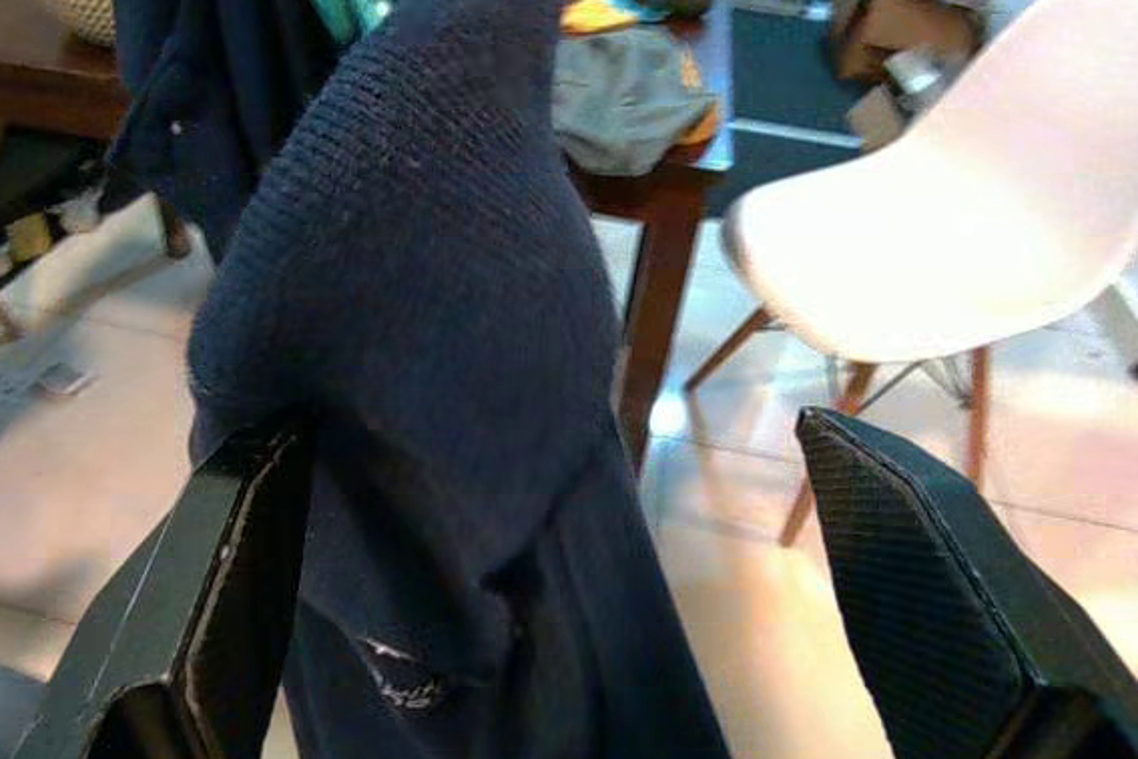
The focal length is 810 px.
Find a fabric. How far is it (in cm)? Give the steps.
Location: (488, 659)
Endpoints: (197, 406), (615, 328)
Apparent size = sqrt((615 - 197)^2 + (406 - 328)^2) = 425 px
Actual size ≈ 5.3 cm
Depth = focal length * actual size / apparent size = 810 * 5.3 / 425 = 10.1 cm
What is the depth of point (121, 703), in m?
0.061
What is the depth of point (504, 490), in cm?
9.8
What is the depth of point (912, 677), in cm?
8.0
